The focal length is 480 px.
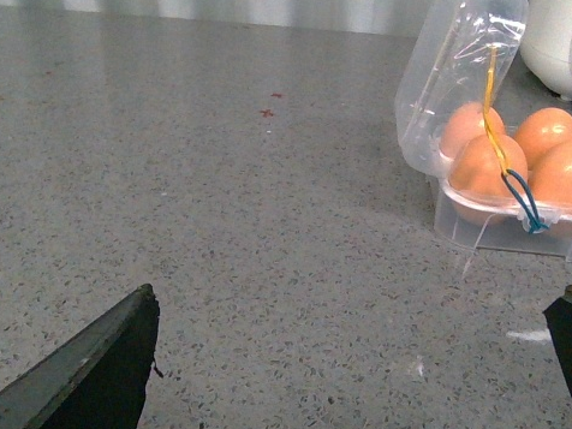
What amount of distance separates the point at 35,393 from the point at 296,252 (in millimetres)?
204

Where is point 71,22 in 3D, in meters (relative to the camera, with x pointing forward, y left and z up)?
(0.702, 0.311, 0.280)

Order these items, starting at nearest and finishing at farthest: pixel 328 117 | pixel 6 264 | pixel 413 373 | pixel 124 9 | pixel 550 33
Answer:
pixel 413 373, pixel 6 264, pixel 328 117, pixel 550 33, pixel 124 9

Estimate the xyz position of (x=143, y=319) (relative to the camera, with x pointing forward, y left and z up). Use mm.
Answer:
(95, 27, -20)

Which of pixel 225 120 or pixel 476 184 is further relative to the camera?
pixel 225 120

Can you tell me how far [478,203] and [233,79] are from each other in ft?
1.084

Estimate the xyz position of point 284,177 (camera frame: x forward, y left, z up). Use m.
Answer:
(0.339, 0.001, 0.026)

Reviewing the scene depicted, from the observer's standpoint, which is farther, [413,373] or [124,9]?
[124,9]

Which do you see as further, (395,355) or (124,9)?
(124,9)

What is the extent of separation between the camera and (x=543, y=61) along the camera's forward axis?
48.1 centimetres

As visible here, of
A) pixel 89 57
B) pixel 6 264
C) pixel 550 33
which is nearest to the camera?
pixel 6 264

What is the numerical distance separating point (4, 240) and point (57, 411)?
24.0 centimetres

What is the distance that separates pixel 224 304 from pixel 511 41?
0.186m

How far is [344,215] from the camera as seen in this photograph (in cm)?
30.2

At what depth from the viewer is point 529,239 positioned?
0.868 feet

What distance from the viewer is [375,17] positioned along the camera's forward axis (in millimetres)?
706

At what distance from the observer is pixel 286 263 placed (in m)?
0.262

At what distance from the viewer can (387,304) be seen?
23.8 cm

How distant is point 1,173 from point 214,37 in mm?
403

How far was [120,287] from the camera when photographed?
0.802ft

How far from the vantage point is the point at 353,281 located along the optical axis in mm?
251

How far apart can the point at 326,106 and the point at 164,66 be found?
0.203 metres

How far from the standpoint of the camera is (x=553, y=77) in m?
0.476
